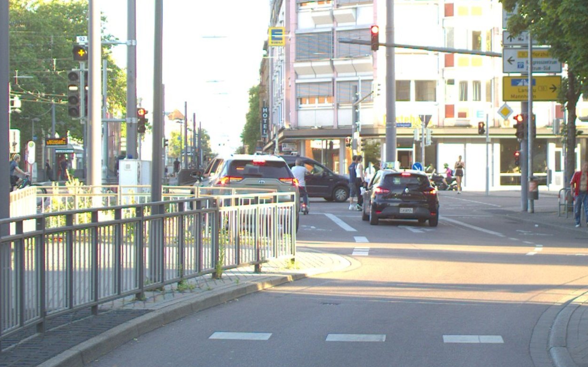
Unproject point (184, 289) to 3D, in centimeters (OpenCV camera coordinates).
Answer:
(-118, 114, 1740)

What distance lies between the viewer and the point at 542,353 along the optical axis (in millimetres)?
13381

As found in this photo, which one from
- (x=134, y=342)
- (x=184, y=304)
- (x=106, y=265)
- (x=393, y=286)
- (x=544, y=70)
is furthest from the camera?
(x=544, y=70)

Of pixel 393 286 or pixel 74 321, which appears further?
pixel 393 286

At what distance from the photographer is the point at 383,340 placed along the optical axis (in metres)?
14.1

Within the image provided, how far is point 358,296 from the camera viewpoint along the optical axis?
18137 mm

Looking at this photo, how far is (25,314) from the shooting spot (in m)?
12.0

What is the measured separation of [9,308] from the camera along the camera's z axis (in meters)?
11.6

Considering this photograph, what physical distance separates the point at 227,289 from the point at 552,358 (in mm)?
5385

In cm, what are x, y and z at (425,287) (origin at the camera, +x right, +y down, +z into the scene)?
(161, 126, 1975)

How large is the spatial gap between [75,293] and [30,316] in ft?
4.23

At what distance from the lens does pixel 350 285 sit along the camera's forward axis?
19539 mm

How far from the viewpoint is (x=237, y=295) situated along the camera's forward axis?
56.3ft

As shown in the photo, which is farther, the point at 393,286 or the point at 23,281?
the point at 393,286

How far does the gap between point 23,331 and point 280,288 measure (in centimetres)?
666

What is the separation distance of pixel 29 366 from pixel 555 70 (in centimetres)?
4325

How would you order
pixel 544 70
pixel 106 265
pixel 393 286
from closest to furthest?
1. pixel 106 265
2. pixel 393 286
3. pixel 544 70

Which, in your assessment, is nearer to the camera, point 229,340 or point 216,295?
point 229,340

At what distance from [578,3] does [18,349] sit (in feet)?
77.3

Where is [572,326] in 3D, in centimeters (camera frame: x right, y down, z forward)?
(262, 134, 1517)

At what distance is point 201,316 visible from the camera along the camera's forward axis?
15.7 m

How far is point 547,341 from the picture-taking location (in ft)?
46.3

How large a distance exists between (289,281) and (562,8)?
51.5 ft
